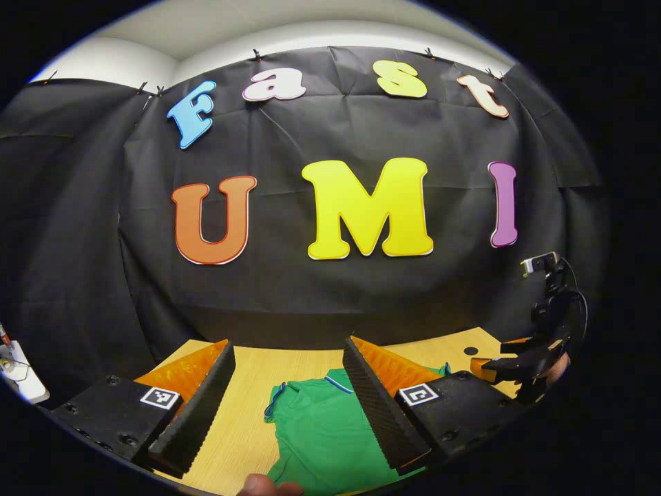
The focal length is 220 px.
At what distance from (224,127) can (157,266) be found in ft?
2.10

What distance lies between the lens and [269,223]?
62.6cm

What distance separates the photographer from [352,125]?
628 millimetres

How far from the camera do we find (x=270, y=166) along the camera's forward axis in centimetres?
63.5

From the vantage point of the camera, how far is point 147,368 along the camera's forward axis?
0.54 meters

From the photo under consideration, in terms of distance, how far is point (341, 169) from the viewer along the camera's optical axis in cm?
61.9

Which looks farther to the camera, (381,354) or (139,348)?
(139,348)

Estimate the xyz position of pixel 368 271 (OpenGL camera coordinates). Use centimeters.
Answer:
(11.2, -7.5, -62.9)

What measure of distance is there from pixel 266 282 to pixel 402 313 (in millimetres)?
433

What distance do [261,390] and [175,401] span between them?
52.7 cm

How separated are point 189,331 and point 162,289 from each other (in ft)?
0.66

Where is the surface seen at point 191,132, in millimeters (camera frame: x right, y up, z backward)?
(-529, 539, -636)

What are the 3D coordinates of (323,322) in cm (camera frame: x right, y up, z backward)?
(-1.3, -25.4, -62.8)

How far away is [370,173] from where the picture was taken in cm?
62.3

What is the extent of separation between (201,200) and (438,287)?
841 millimetres

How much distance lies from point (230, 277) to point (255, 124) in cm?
61.2

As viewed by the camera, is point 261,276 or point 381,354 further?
point 261,276

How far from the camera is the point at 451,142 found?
619 millimetres

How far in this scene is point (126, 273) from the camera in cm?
57.2

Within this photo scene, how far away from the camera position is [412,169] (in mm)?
614

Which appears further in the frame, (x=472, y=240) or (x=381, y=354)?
(x=472, y=240)
